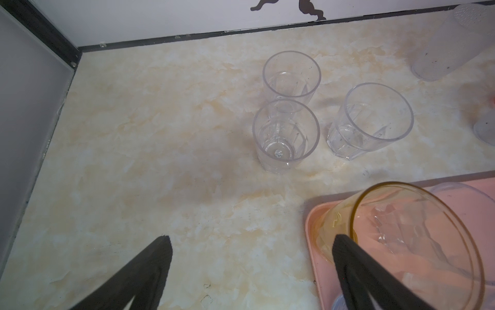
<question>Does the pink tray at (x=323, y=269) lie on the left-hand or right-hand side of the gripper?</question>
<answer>right</answer>
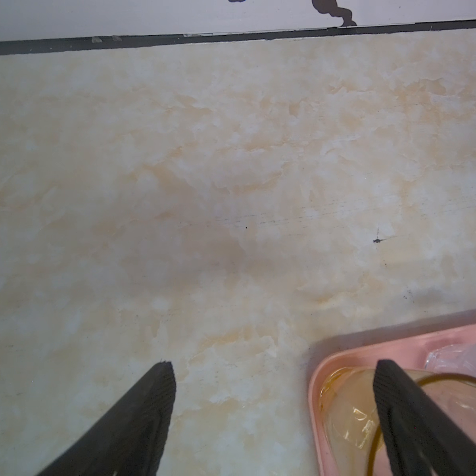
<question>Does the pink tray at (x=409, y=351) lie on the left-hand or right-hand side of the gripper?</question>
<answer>right</answer>
